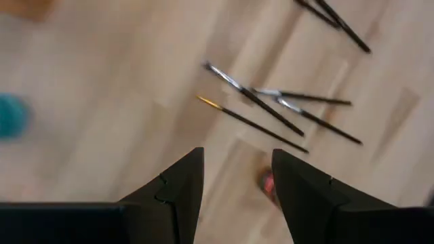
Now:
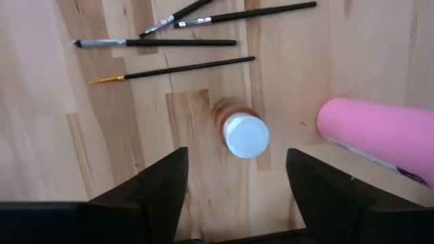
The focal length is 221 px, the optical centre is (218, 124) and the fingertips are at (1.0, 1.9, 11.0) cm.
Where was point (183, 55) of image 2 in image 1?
[267, 120]
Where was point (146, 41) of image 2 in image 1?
[252, 95]
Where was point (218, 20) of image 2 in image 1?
[302, 113]
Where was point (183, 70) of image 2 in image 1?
[260, 129]
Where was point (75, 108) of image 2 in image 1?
[166, 104]
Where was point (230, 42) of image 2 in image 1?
[300, 132]
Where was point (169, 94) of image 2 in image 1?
[239, 140]
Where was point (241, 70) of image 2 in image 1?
[294, 154]
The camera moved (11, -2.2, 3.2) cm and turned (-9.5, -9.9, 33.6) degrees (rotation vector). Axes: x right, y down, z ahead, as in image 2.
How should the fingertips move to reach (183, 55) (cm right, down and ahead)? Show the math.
Same point in image 1: (267, 120)
Lens distortion: small
Without the rotation = (267, 120) rotated by (9.5, 9.9, -33.6) degrees = (286, 43)
Shift in x = 286 - 183 = 103 px
Pixels from centre = 286 - 218 = 68 px
Depth = (focal length × move right - pixels from centre × move ahead) / shift = (221 × 11 - 68 × 3.2) / 103 = (2431 - 217.6) / 103 = 2213.4 / 103 = 21.5 cm
Right of the camera = (x - centre x) × depth / focal length = (183 - 218) × 21.5 / 221 = -3.4 cm
Down from the camera = (y - centre y) × depth / focal length = (55 - 124) × 21.5 / 221 = -6.7 cm
Offset = (right, down, depth) - fingertips = (-3.4, -6.7, 21.5) - (1.0, 1.9, 11.0) = (-4.4, -8.6, 10.5) cm
If I closed now, would that point be between the fingertips? no
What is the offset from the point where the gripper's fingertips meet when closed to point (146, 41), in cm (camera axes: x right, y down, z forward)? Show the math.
Same point in image 1: (252, 95)
Lens distortion: small
Without the rotation = (252, 95) rotated by (9.5, 9.9, -33.6) degrees = (258, 30)
Shift in x = 258 - 146 = 112 px
Pixels from centre = 258 - 218 = 40 px
Depth = (focal length × move right - pixels from centre × move ahead) / shift = (221 × 11 - 40 × 3.2) / 112 = (2431 - 128) / 112 = 2303 / 112 = 20.6 cm
Right of the camera = (x - centre x) × depth / focal length = (146 - 218) × 20.6 / 221 = -6.7 cm
Down from the camera = (y - centre y) × depth / focal length = (41 - 124) × 20.6 / 221 = -7.7 cm
Offset = (right, down, depth) - fingertips = (-6.7, -7.7, 20.6) - (1.0, 1.9, 11.0) = (-7.7, -9.6, 9.6) cm
If I closed now, would that point be between the fingertips? no
